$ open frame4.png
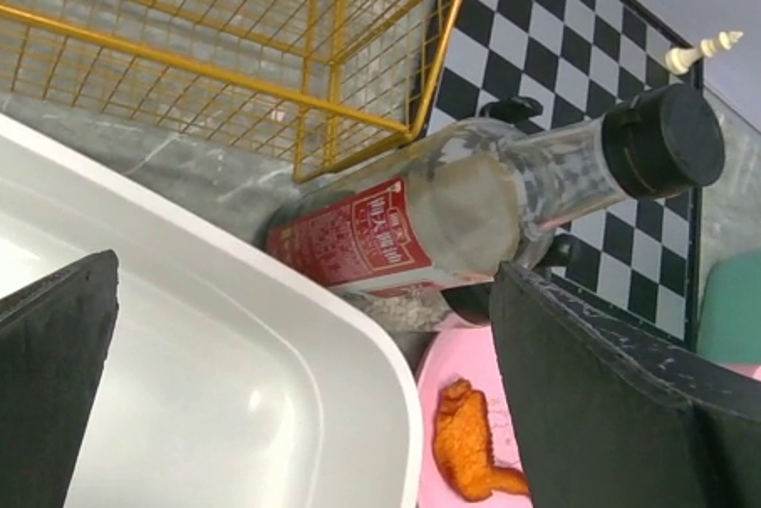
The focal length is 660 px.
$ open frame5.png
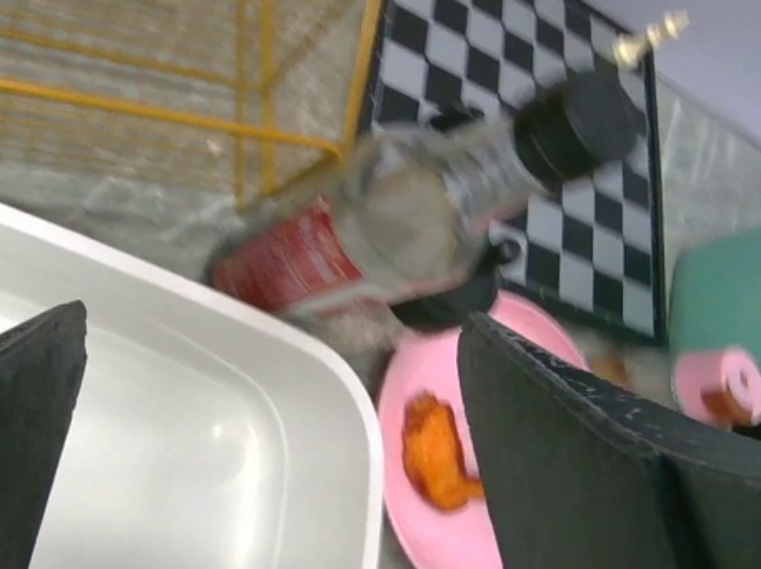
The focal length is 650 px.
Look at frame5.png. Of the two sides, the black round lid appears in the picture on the right.
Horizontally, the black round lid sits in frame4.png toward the right.
